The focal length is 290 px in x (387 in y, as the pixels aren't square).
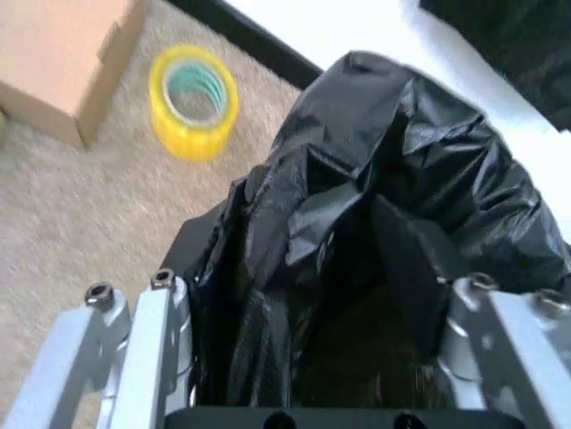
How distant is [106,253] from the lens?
0.336 m

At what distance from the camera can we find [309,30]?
44.8 centimetres

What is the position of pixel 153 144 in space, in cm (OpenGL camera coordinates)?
(-18.0, 7.4, -39.6)

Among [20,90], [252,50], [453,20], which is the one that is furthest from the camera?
[252,50]

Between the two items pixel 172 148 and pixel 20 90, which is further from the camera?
pixel 172 148

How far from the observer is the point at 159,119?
37.6cm

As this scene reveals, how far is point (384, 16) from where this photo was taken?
410 mm

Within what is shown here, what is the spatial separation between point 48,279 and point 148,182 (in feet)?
0.437

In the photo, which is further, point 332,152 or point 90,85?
point 90,85

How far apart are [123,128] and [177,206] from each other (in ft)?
0.352

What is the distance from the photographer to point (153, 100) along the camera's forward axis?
37.3cm

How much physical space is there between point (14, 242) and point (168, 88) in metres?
0.217

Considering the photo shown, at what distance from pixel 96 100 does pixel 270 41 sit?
0.869 ft

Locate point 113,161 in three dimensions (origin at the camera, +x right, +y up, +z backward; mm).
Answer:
(-218, 52, -368)

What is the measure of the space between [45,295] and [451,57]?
56.6cm

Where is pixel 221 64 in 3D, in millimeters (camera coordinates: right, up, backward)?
(-91, 165, -422)

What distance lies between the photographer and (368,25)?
1.387ft

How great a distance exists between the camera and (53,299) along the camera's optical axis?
0.303 metres

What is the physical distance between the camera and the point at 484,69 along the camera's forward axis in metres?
0.426

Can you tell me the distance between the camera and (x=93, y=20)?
34.7 cm

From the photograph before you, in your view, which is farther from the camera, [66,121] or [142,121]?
[142,121]

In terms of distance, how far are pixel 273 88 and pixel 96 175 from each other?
0.288 metres

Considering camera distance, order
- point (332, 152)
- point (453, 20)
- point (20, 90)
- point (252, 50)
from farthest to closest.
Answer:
point (252, 50) > point (453, 20) > point (20, 90) > point (332, 152)
